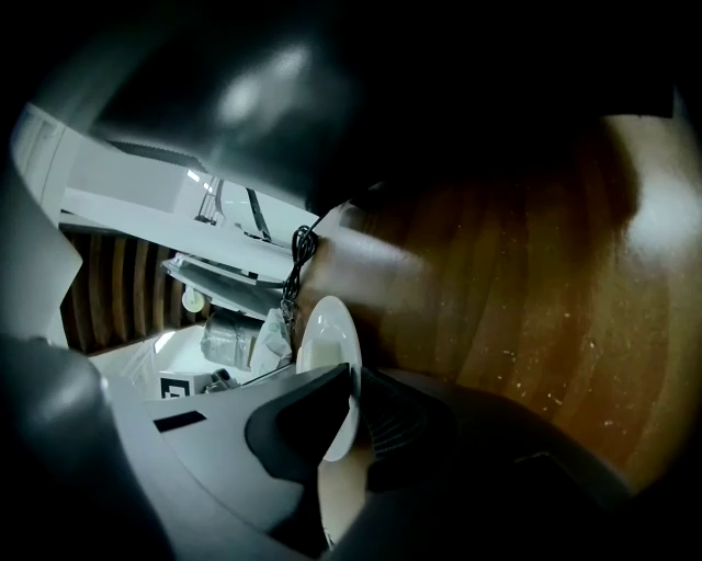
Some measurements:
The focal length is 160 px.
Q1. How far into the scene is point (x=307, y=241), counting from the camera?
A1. Approx. 346 mm.

